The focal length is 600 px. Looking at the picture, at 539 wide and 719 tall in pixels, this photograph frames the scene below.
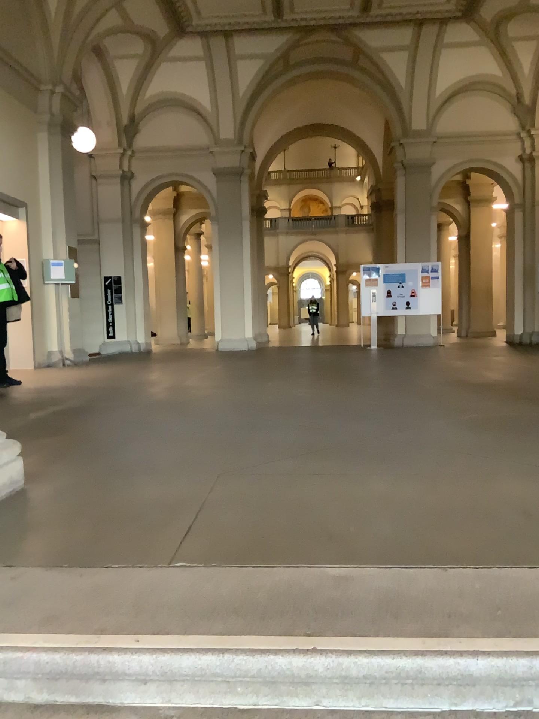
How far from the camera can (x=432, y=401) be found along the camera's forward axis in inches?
180

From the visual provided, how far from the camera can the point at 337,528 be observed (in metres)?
2.01

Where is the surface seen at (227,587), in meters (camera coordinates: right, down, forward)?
(-0.11, 0.62, 1.58)

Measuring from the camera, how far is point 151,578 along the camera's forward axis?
64.3 inches

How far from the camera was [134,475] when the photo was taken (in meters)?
2.75

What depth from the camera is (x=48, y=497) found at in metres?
2.42

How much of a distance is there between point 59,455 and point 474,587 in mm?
2296

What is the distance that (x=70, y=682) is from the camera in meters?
1.36

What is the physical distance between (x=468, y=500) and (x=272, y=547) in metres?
0.85

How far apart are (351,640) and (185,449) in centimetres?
204

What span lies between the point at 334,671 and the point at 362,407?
10.4 feet

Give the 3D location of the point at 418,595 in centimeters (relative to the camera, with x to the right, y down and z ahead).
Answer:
(38, 62, 152)

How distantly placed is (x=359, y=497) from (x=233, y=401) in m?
2.56

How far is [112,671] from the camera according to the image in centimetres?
134

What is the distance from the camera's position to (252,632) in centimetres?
136

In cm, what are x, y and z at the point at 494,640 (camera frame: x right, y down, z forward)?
(50, 63, 131)

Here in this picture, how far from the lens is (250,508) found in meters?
2.24
